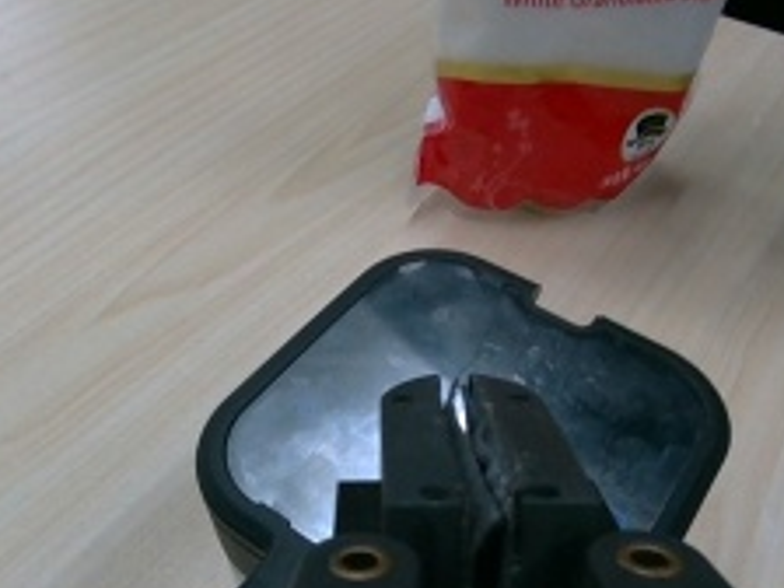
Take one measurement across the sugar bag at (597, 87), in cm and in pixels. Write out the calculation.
Real size ≈ 8.8 cm
Edges: (435, 87), (691, 87)
Size in pixels = 691 − 435 = 256 px
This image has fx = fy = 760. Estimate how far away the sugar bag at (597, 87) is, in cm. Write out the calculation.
Distance from the camera = focal length × real size ÷ size in pixels = 760 × 8.8 ÷ 256 = 26.1 cm
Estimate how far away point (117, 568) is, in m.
0.200
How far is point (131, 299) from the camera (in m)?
0.262
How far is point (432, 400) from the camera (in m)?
0.106
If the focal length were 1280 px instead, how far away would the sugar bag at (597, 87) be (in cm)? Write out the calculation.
Distance from the camera = focal length × real size ÷ size in pixels = 1280 × 8.8 ÷ 256 = 44.0 cm
